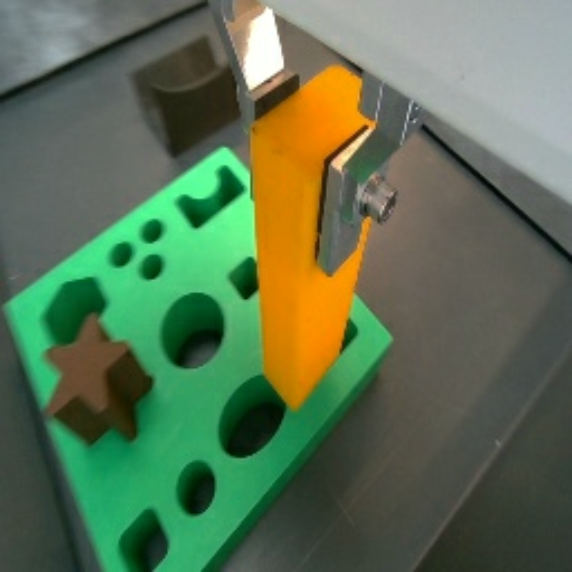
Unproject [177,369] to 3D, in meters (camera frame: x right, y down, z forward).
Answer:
(-0.078, 0.047, 0.269)

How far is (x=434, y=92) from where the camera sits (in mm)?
70

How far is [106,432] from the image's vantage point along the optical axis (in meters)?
0.249

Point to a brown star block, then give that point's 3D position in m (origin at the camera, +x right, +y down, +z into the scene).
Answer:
[94, 376], at (-0.113, 0.040, 0.213)

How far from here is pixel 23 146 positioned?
1.479 feet

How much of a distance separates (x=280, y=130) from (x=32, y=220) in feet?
1.296

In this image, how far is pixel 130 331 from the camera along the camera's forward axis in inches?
11.10

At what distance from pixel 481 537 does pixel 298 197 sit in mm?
223

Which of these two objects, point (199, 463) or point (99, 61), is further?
point (99, 61)

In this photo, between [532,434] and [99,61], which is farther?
[99,61]

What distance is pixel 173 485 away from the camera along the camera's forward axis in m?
0.234

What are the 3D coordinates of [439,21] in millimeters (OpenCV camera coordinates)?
(29, -37, 63)

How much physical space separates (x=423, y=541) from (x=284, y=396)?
145 mm

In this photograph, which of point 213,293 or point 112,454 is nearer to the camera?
point 112,454

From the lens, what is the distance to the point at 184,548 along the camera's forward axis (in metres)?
0.219

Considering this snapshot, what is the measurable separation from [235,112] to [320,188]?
1.256ft

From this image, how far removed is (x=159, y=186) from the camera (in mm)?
419

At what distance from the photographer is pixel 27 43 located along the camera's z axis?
0.491 metres
